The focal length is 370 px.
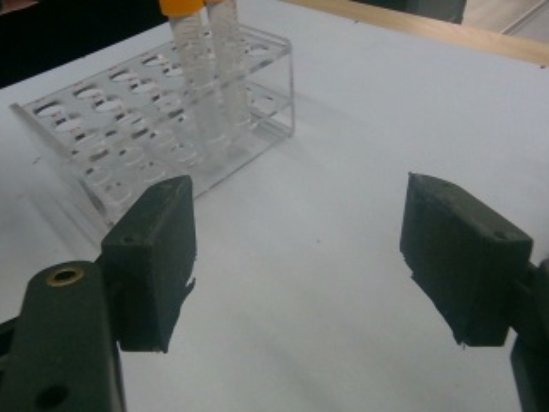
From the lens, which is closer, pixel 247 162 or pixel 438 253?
pixel 438 253

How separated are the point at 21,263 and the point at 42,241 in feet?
0.057

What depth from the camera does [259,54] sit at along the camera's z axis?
24.2 centimetres

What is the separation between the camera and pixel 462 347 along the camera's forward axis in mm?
171

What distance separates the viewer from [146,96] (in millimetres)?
214

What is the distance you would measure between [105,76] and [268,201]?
0.130 meters

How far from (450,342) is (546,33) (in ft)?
7.587

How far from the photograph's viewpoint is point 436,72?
34.1cm

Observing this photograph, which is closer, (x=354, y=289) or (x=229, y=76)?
(x=354, y=289)

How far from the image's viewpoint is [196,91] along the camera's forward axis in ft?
0.708

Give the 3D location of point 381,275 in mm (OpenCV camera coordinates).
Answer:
(57, 37, 200)

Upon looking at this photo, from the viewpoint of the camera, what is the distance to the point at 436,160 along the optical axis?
25.9cm

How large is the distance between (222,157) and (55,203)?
12.0 cm

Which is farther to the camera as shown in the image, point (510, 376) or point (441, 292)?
point (510, 376)

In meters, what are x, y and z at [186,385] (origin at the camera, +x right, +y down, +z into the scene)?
(-0.040, 0.081, 0.168)

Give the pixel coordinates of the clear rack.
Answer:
[156, 129]

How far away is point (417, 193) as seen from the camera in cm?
9.4

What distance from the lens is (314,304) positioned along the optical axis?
191 mm
